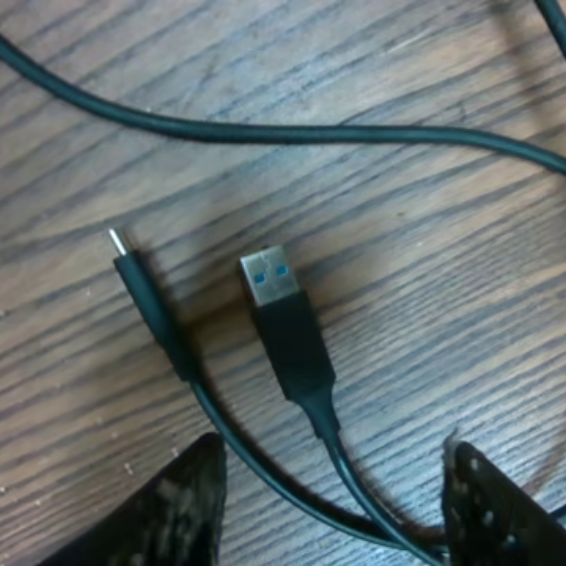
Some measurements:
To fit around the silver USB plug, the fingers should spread 12 millimeters.
